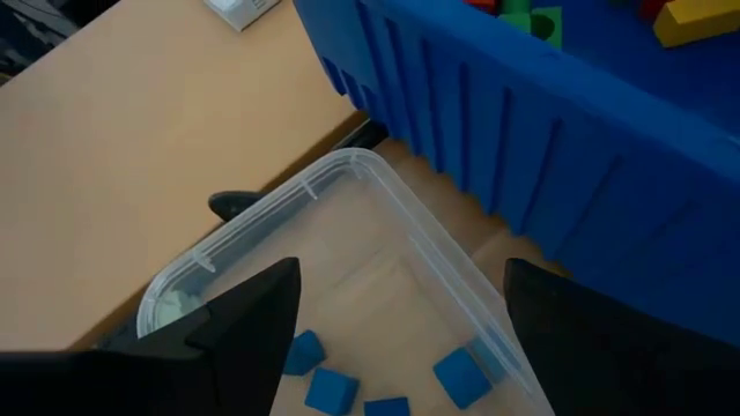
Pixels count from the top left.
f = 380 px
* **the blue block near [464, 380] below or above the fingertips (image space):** Below
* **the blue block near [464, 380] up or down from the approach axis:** Down
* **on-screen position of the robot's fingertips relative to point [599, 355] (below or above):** Above
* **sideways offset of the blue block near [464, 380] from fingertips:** Right 6 cm
